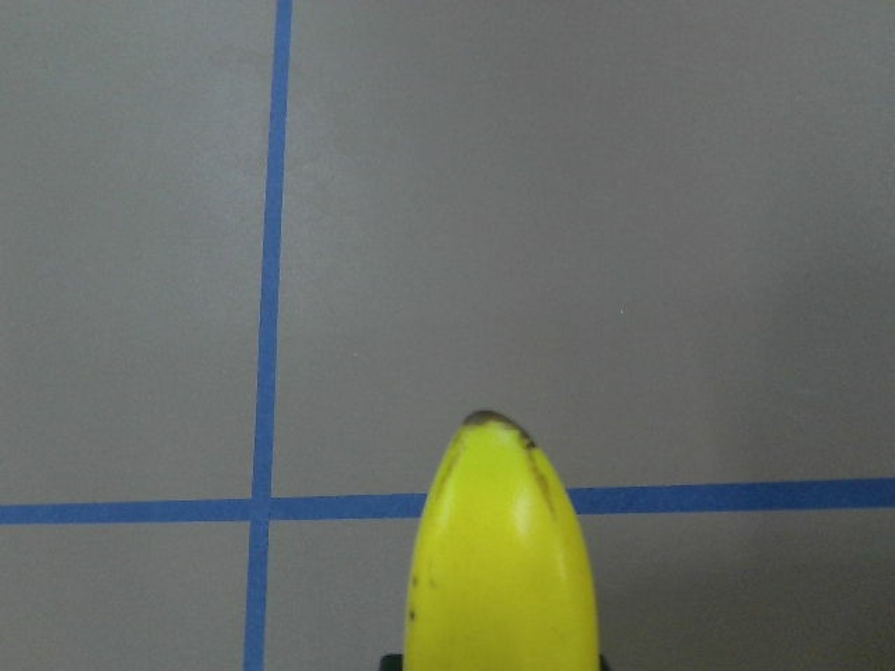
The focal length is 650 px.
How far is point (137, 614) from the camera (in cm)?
31.0
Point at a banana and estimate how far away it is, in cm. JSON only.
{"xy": [501, 600], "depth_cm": 12.5}
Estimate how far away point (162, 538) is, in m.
0.315
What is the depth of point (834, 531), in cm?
22.8
